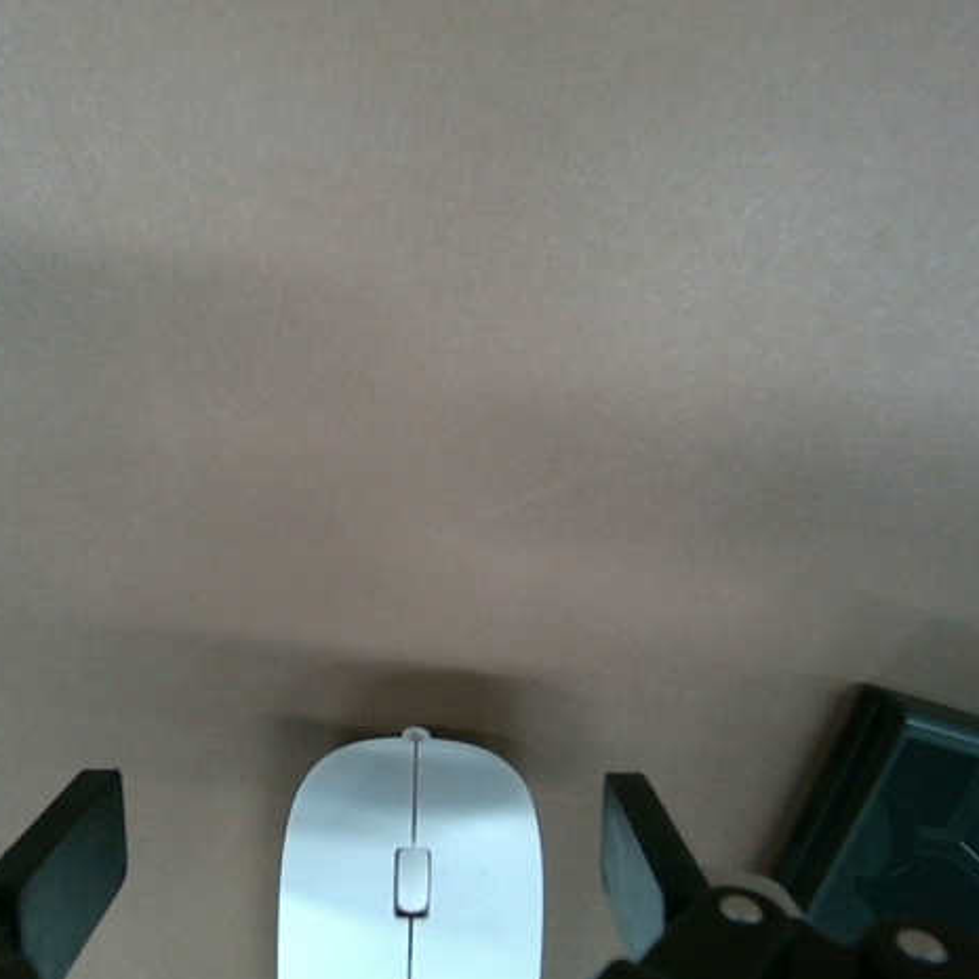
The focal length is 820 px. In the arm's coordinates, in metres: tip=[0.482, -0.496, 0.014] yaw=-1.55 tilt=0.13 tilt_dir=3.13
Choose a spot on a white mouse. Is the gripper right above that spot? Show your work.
White mouse: pixel (409, 883)
Spot straight below the gripper: (364, 818)
Error right in the picture ~ 0.009 m
Error up in the picture ~ -0.013 m
Picture right, in the arm's axes = (cos(yaw), sin(yaw)) = (cos(-1.55), sin(-1.55)) = (0.021, -1.000)
Picture up, in the arm's axes = (-sin(yaw), cos(yaw)) = (1.000, 0.021)
Move = error right * picture right + error up * picture up = 0.009 * (0.021, -1.000) + (-0.013) * (1.000, 0.021) = (-0.013, -0.009) m
New position = tip + move = (0.482, -0.496) + (-0.013, -0.009) = (0.469, -0.505) m
Length of the move = sqrt((-0.013)**2 + (-0.009)**2) = 0.016 m
Lined up (within 0.02 m)? 0.016 < 0.02, so yes
